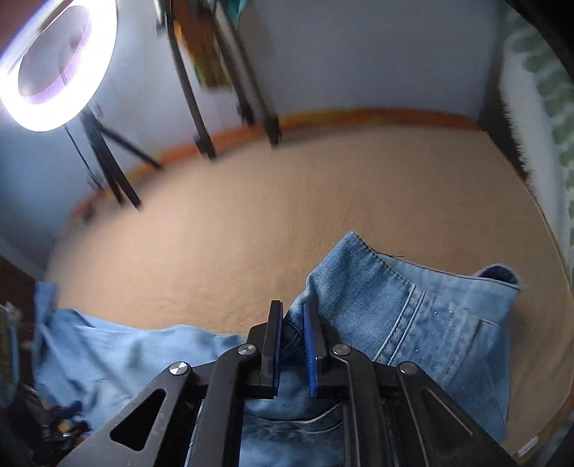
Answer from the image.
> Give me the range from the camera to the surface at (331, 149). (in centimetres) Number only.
32.3
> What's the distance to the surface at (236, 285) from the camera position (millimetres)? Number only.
232
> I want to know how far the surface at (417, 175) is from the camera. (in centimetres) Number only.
26.7
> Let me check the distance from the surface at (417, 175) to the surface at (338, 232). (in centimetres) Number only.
15.9
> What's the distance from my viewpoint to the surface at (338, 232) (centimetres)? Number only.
24.3
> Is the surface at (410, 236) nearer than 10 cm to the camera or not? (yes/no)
no
